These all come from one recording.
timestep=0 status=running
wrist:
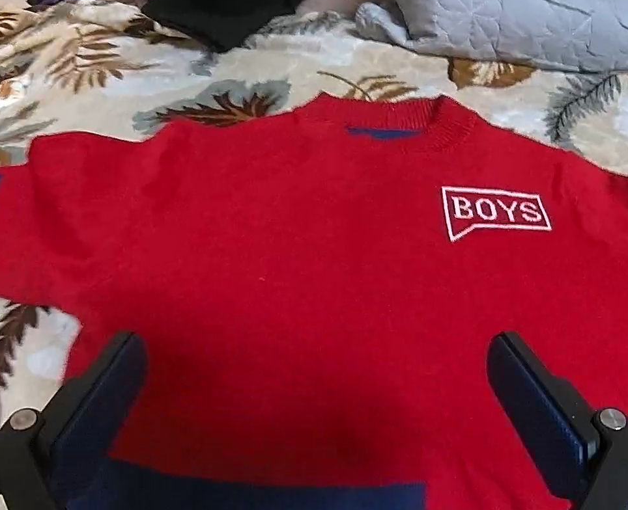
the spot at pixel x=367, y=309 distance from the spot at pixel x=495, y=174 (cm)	16.4
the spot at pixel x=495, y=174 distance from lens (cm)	29.2
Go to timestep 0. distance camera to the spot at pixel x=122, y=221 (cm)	23.9
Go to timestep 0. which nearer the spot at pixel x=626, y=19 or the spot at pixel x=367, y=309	spot at pixel x=367, y=309
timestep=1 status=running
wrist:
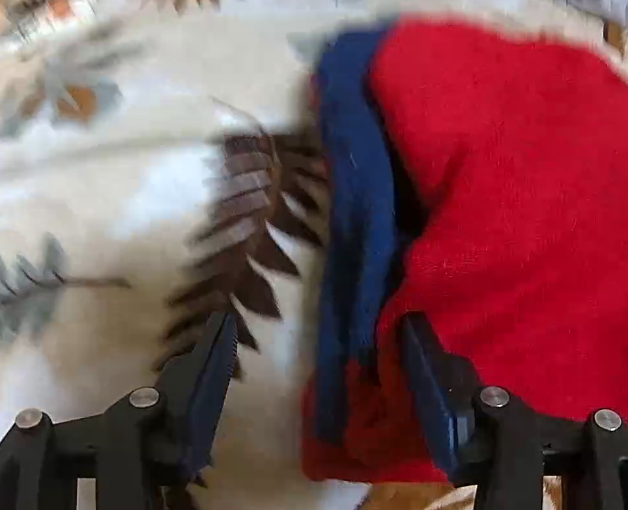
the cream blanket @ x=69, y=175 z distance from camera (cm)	19.6
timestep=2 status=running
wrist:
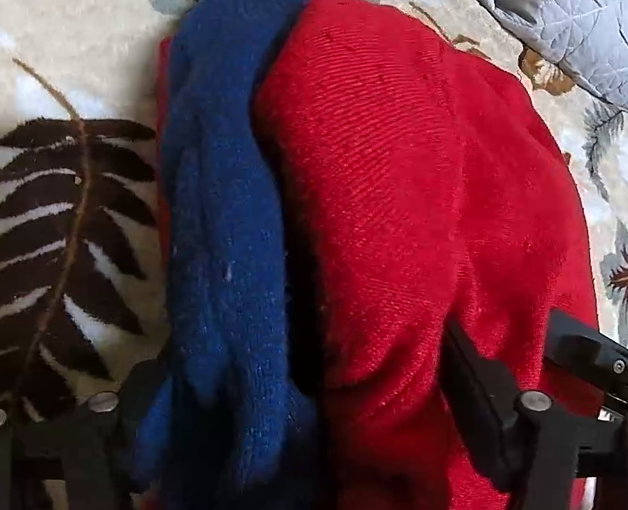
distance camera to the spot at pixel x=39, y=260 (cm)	10.3
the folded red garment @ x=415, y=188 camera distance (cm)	10.0
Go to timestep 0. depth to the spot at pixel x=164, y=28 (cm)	41.8
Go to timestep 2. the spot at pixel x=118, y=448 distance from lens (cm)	6.9
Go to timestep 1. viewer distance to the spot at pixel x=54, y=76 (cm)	23.7
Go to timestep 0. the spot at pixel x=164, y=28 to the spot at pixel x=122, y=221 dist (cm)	32.2
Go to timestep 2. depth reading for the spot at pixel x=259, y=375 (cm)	8.4
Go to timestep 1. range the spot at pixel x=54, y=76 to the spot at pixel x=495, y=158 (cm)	30.3
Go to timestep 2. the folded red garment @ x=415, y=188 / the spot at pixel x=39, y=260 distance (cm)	11.3
